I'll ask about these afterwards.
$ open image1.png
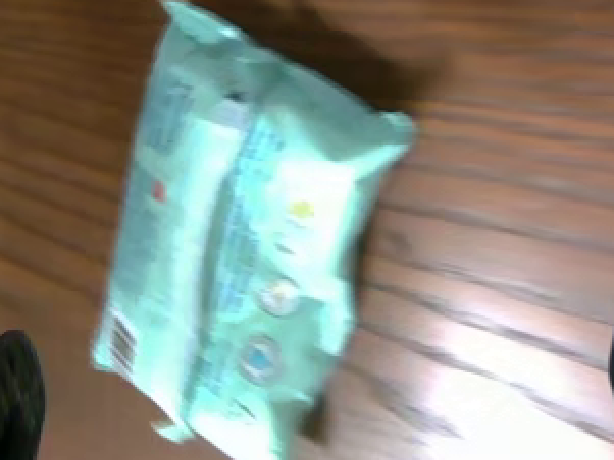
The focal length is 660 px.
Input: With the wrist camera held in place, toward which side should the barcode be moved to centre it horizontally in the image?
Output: Right.
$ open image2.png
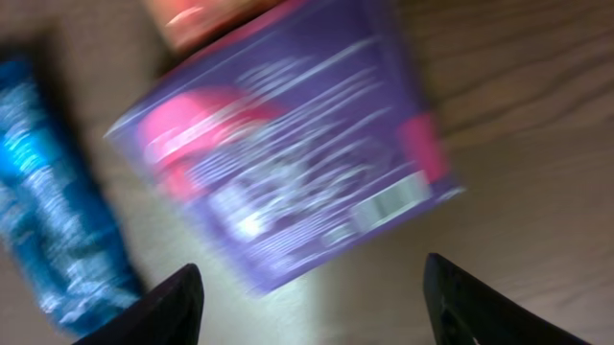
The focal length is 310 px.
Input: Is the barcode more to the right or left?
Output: Right.
